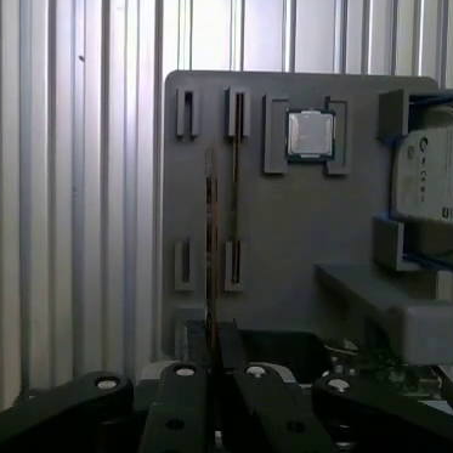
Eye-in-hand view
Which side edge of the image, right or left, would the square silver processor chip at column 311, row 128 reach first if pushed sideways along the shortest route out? Right.
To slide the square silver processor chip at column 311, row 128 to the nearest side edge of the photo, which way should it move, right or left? Right.
